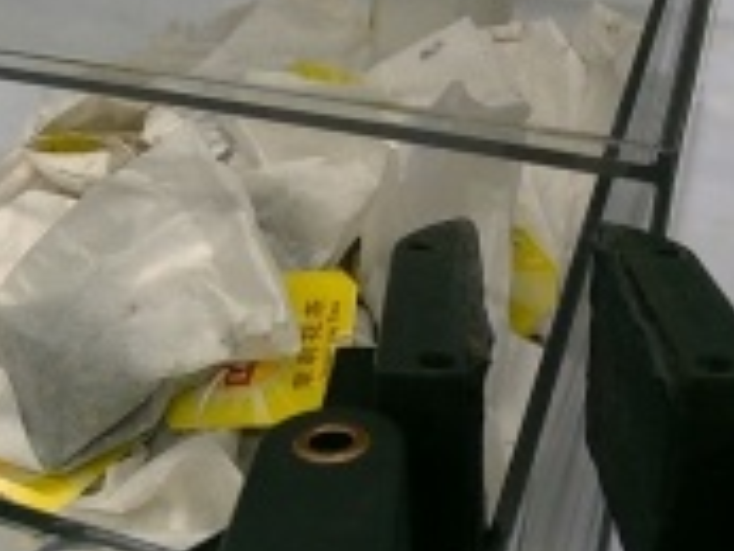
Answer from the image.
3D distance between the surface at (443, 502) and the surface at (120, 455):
3.3in
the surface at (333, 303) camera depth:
5.8in
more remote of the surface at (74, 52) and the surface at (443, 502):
the surface at (74, 52)
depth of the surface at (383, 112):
3.7in
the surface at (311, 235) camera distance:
6.4in
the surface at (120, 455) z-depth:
5.7in
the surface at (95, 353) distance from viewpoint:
5.7in
